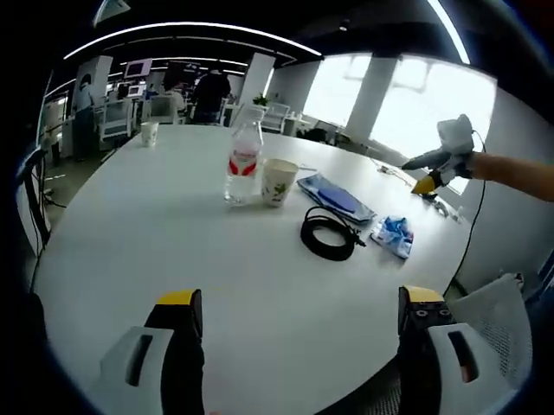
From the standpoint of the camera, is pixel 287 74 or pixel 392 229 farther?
pixel 287 74

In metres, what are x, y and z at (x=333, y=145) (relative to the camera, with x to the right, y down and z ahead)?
(0.677, -1.152, 2.934)

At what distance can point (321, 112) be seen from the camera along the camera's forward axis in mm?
3673

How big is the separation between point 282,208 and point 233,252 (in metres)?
0.160

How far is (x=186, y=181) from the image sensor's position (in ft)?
1.154

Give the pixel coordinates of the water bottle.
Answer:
(243, 164)

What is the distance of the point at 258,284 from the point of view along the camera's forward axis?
209mm

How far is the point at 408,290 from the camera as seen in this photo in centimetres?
9.0

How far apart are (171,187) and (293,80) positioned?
224.48 inches

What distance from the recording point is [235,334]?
0.484ft

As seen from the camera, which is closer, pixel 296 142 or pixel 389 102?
pixel 296 142

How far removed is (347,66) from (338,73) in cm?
31.2

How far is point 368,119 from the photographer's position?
103.58 inches

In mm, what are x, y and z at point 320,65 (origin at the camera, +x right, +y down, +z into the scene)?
(680, -3778, 3512)

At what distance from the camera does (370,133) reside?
2.618 metres

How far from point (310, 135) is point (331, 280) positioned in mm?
2835

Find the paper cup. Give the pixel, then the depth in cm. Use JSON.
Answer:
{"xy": [279, 181], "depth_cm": 33.5}

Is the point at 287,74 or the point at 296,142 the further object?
the point at 287,74

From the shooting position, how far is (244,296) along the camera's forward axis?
0.189 meters
